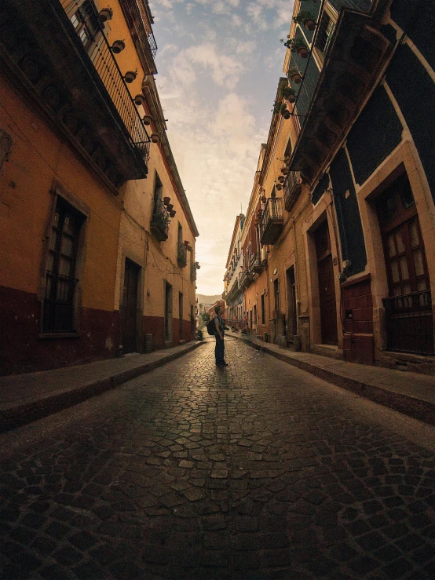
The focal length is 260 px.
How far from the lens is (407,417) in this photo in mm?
2547

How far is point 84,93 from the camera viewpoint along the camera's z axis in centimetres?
483

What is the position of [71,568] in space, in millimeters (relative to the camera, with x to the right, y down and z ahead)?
(-562, 1075, 986)

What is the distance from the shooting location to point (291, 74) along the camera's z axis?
23.6 feet

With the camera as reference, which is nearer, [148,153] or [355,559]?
[355,559]

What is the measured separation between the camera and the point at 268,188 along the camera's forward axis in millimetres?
14422

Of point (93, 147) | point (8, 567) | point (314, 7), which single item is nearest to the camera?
point (8, 567)

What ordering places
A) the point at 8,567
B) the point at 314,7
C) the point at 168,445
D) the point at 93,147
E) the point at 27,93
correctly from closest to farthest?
the point at 8,567 < the point at 168,445 < the point at 27,93 < the point at 93,147 < the point at 314,7

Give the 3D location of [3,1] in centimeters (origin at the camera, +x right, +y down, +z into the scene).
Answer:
(-295, -399, 353)

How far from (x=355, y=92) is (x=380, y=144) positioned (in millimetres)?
1433

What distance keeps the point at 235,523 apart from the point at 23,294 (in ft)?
14.1

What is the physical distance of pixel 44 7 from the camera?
3.68m

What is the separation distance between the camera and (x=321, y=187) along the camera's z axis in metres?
7.29

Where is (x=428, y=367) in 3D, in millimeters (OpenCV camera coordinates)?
(3097, 1142, 3756)

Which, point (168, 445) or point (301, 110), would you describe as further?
point (301, 110)

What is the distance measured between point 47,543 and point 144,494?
0.48m

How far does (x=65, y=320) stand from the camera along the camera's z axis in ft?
17.4

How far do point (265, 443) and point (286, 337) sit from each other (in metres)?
8.78

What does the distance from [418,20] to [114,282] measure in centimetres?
757

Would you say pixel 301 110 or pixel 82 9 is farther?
pixel 301 110

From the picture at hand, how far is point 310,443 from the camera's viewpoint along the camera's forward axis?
6.71 ft

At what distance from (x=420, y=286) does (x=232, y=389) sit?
3580 mm

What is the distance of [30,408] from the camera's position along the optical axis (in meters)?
2.47
